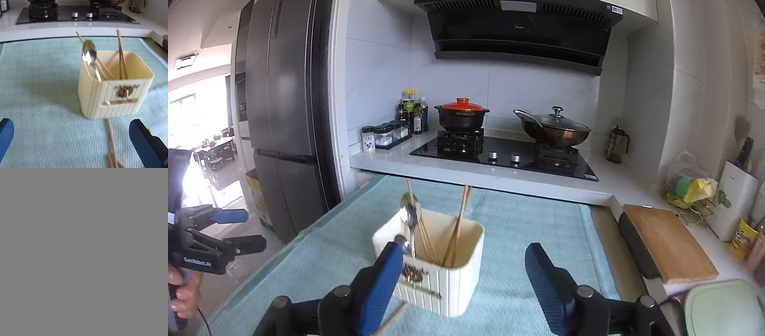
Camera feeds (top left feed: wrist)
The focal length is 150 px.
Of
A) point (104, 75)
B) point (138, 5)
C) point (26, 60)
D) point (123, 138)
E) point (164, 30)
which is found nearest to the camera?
point (123, 138)

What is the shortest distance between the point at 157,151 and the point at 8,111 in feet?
1.209

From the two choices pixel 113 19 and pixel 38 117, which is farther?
pixel 113 19

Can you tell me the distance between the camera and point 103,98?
0.330 meters

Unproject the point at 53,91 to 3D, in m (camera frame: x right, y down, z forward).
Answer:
(-0.089, 0.021, 0.439)

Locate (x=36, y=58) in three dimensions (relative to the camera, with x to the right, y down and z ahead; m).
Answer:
(-0.183, -0.101, 0.570)

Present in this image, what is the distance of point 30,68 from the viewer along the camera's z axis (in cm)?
51.3

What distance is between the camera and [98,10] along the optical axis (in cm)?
91.8

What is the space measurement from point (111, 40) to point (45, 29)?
0.335 m

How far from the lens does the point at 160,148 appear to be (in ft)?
0.252

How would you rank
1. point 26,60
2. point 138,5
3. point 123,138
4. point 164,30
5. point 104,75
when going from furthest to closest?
point 138,5
point 164,30
point 26,60
point 104,75
point 123,138

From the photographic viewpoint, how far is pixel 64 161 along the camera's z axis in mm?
284

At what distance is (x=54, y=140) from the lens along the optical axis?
0.321m

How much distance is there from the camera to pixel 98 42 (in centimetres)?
71.2

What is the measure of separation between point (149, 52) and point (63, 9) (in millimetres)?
651

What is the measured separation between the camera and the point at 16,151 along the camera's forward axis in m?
0.283

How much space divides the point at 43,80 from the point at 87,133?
22.8 cm

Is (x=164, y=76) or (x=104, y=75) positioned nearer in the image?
(x=104, y=75)

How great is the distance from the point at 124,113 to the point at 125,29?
1.819 ft

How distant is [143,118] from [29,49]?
524mm

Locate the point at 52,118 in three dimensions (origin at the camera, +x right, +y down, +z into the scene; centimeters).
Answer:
(-7.6, 8.6, 36.7)

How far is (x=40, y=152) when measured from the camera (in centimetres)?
29.4

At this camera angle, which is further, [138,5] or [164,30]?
[138,5]
